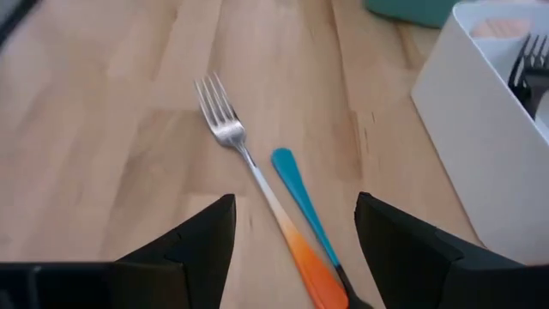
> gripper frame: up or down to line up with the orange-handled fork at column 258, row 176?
Down
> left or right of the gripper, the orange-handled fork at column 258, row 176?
Left
